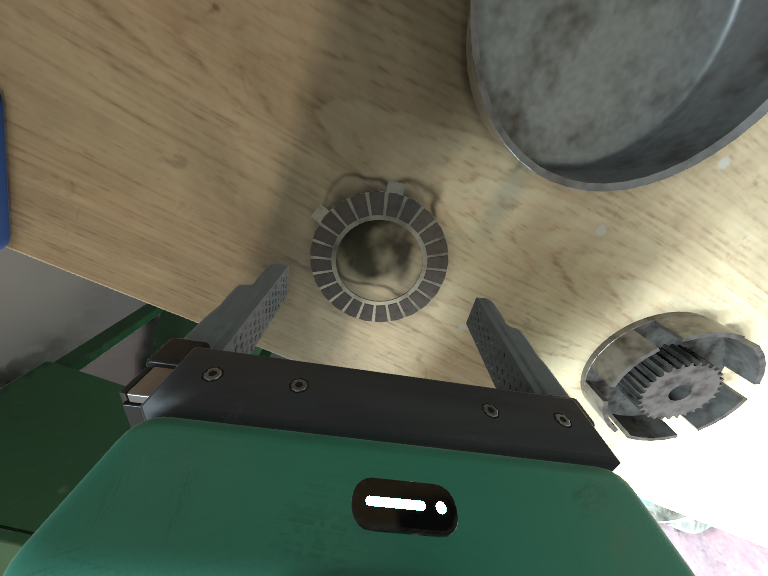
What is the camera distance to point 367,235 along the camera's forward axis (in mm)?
200

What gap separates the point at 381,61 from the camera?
156 mm

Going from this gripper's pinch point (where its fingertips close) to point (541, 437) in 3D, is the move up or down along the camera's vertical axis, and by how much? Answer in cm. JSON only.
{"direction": "down", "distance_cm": 3.3}

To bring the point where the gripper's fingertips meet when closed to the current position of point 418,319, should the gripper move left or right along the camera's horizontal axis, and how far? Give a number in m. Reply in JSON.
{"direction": "right", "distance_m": 0.030}

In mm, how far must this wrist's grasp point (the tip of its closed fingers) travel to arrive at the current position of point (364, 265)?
52

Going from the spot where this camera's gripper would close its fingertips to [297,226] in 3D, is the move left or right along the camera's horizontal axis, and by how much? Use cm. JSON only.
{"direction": "left", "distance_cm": 6.1}

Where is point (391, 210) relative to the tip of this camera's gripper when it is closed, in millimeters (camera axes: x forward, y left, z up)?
(24, -6, 58)

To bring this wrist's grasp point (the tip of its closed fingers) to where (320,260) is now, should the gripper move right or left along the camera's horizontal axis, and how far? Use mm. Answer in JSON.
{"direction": "left", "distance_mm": 47}

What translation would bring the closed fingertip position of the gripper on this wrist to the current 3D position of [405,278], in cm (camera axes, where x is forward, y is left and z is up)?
(5.0, -1.8, 1.2)

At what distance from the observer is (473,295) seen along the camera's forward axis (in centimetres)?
22.2

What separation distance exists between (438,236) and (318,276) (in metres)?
0.095

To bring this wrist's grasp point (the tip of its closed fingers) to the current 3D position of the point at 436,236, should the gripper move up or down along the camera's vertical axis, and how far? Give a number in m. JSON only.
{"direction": "up", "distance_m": 0.042}

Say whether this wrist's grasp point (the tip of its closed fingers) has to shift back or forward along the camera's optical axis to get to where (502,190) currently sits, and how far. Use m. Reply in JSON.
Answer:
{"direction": "forward", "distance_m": 0.022}

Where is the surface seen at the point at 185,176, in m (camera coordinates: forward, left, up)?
(0.183, 0.133, 0.075)

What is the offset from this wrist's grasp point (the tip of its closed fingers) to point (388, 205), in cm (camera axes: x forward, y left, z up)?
(2.3, -0.4, 6.1)

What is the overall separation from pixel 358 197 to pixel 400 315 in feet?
0.323

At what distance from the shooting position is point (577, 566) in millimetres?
46

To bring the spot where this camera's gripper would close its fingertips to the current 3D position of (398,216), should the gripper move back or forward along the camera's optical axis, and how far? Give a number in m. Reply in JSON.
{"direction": "forward", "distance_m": 0.027}

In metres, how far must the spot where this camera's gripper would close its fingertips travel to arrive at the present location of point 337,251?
0.062

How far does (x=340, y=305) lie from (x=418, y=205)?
98mm
